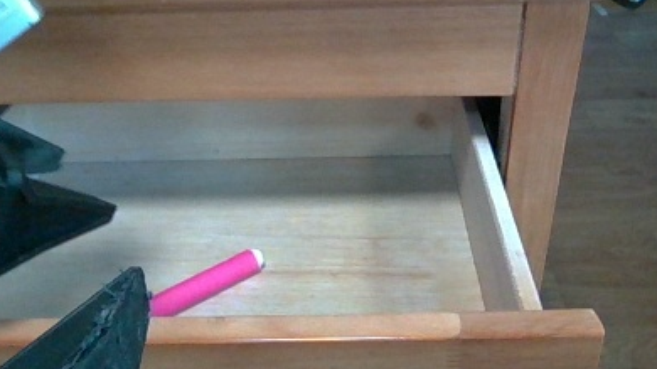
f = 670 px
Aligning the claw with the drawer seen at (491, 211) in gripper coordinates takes 6.7 cm to the right and 15.8 cm down.
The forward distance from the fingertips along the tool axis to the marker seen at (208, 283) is 23.8 cm.
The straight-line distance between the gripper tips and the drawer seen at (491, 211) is 28.8 cm.
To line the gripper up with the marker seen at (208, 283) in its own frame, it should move 10.1 cm to the left and 21.9 cm down.
